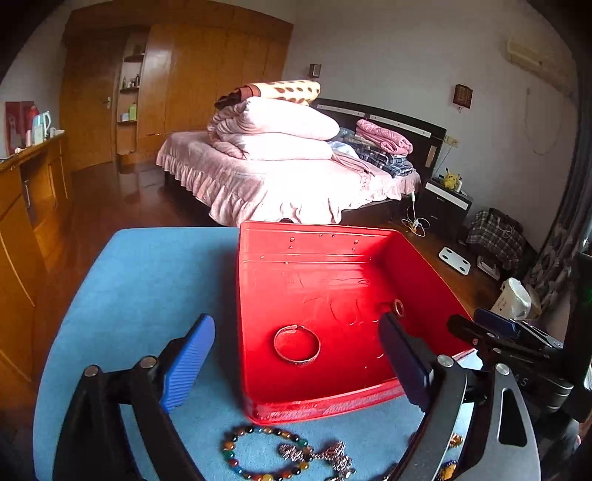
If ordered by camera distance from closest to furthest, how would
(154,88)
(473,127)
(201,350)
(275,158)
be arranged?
(201,350), (275,158), (473,127), (154,88)

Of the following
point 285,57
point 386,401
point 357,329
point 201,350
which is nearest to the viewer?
point 201,350

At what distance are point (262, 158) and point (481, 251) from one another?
6.678 ft

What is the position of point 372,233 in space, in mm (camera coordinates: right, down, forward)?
(119, -29, 343)

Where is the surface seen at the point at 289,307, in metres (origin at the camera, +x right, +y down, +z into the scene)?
(-0.009, 0.067, 0.273)

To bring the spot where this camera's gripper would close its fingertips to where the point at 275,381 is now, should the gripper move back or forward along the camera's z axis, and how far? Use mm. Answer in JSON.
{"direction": "forward", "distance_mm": 59}

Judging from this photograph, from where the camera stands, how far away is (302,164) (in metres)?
1.139

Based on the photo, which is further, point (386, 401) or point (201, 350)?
point (386, 401)

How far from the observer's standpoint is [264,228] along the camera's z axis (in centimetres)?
29.9

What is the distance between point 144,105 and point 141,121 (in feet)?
0.741

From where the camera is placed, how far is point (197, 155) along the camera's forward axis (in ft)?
3.982

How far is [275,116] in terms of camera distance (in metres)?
0.938

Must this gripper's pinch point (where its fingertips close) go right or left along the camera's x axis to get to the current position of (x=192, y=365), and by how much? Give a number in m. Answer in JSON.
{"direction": "left", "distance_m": 0.043}

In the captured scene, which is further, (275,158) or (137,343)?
(275,158)

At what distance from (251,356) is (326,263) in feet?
0.645

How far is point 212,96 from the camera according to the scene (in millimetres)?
2576

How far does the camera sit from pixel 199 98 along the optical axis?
8.097 feet

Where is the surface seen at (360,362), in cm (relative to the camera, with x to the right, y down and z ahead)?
(6.9, 12.0, 21.9)

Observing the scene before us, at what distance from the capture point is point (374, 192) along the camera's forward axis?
1.445 m

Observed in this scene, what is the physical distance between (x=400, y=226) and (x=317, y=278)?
180.0cm

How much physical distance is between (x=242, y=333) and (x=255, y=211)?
2.493 feet

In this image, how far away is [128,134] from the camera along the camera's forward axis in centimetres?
219.4

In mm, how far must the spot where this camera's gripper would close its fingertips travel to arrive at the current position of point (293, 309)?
144

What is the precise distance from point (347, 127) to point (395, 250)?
2746 millimetres

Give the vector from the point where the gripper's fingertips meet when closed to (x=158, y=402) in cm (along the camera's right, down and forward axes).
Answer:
(-4.3, 1.3, -8.0)

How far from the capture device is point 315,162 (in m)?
1.241

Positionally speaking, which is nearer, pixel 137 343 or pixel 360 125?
pixel 137 343
